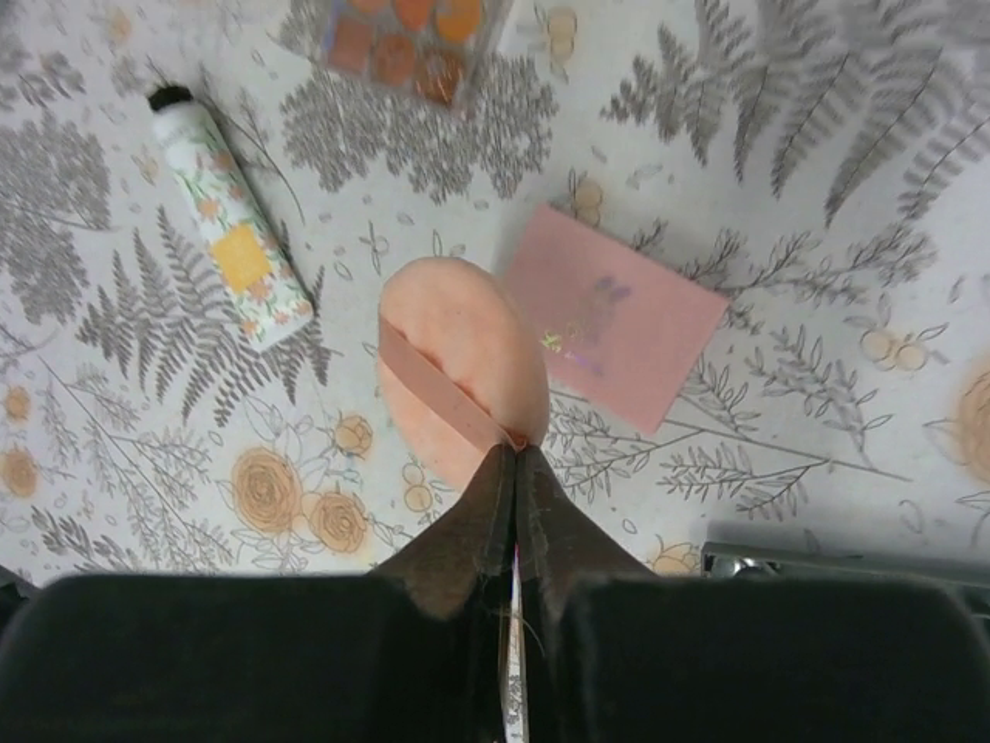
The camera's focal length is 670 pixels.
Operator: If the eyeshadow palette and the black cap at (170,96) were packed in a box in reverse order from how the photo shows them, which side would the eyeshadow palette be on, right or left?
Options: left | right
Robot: left
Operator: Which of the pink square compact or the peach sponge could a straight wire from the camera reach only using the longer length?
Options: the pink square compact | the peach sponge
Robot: the pink square compact
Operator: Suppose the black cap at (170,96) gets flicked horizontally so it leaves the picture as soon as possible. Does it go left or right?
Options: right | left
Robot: left
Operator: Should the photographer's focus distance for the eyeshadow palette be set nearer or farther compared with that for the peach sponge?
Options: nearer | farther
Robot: farther
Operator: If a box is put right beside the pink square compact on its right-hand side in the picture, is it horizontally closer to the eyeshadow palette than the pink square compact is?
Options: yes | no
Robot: no
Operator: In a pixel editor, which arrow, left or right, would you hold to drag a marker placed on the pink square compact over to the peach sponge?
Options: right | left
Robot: left
